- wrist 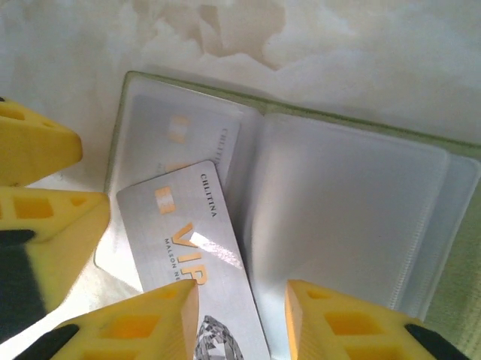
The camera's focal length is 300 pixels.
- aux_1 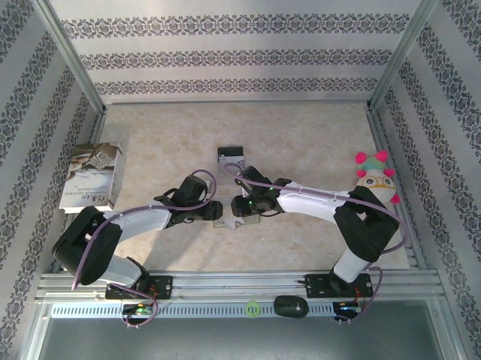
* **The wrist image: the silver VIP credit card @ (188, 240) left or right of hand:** Left
